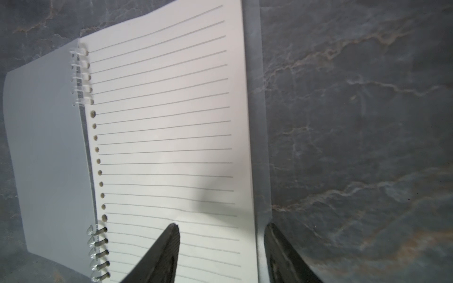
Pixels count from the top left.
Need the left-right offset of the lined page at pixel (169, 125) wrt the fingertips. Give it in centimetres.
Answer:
Left 4.0 cm.
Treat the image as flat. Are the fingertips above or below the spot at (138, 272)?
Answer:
Above.
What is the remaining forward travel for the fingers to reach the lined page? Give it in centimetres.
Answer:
4.6 cm.
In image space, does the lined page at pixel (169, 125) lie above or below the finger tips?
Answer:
Above.
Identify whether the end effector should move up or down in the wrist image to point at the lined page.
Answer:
Up.
